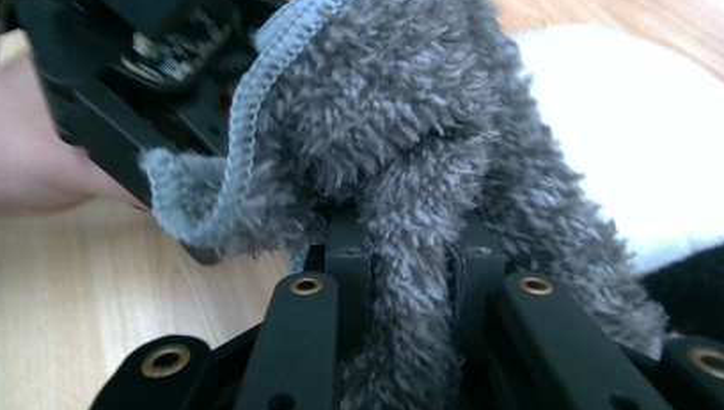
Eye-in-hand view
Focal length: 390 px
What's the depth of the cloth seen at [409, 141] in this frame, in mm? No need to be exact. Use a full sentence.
The cloth seen at [409, 141] is at a depth of 84 millimetres.

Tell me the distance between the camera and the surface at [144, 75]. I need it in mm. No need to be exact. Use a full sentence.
Relative to the camera, the surface at [144, 75] sits at a depth of 114 millimetres.

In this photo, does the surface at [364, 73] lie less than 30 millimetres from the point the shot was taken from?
No

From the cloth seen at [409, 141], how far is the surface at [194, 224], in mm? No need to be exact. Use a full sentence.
The vector from the cloth seen at [409, 141] to the surface at [194, 224] has a length of 52 millimetres.

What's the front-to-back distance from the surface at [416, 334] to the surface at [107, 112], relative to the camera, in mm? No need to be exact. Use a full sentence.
The front-to-back separation from the surface at [416, 334] back to the surface at [107, 112] is 25 millimetres.

